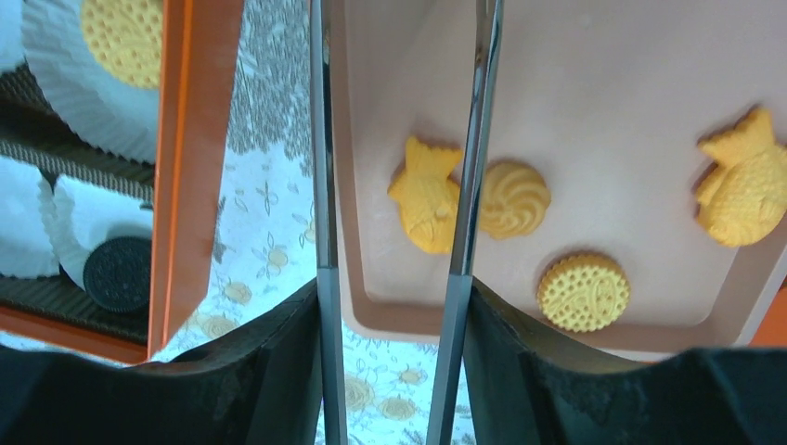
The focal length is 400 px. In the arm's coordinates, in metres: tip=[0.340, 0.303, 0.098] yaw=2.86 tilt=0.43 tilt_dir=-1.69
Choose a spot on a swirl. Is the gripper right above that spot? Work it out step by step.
Swirl: at (515, 197)
Spot straight below the gripper: (404, 214)
Offset right in the image ≈ 0.054 m
Offset up in the image ≈ 0.008 m
Image right, in the arm's axes = (cos(yaw), sin(yaw)) = (cos(2.86), sin(2.86)) = (-0.961, 0.278)
Image up, in the arm's axes = (-sin(yaw), cos(yaw)) = (-0.278, -0.961)
Move = offset right * image right + offset up * image up = 0.054 * (-0.961, 0.278) + 0.008 * (-0.278, -0.961) = (-0.054, 0.007) m
Target = tip + move = (0.340, 0.303) + (-0.054, 0.007) = (0.286, 0.310) m
Distance to move = sqrt((-0.054)^2 + 0.007^2) = 0.054 m
Lined up (within 0.02 m)? 0.054 >= 0.02, so no
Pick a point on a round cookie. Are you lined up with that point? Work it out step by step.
Round cookie: at (583, 296)
Spot straight below the gripper: (404, 214)
Offset right in the image ≈ 0.097 m
Offset up in the image ≈ -0.049 m
Image right, in the arm's axes = (cos(yaw), sin(yaw)) = (cos(2.86), sin(2.86)) = (-0.961, 0.278)
Image up, in the arm's axes = (-sin(yaw), cos(yaw)) = (-0.278, -0.961)
Move = offset right * image right + offset up * image up = 0.097 * (-0.961, 0.278) + (-0.049) * (-0.278, -0.961) = (-0.080, 0.074) m
Target = tip + move = (0.340, 0.303) + (-0.080, 0.074) = (0.260, 0.377) m
Distance to move = sqrt((-0.080)^2 + 0.074^2) = 0.109 m
Lined up (within 0.02 m)? 0.109 >= 0.02, so no
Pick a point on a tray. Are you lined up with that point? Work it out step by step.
Tray: at (629, 76)
Spot straight below the gripper: (404, 214)
Offset right in the image ≈ 0.100 m
Offset up in the image ≈ 0.063 m
Image right, in the arm's axes = (cos(yaw), sin(yaw)) = (cos(2.86), sin(2.86)) = (-0.961, 0.278)
Image up, in the arm's axes = (-sin(yaw), cos(yaw)) = (-0.278, -0.961)
Move = offset right * image right + offset up * image up = 0.100 * (-0.961, 0.278) + 0.063 * (-0.278, -0.961) = (-0.114, -0.033) m
Target = tip + move = (0.340, 0.303) + (-0.114, -0.033) = (0.226, 0.270) m
Distance to move = sqrt((-0.114)^2 + (-0.033)^2) = 0.119 m
Lined up (within 0.02 m)? 0.119 >= 0.02, so no
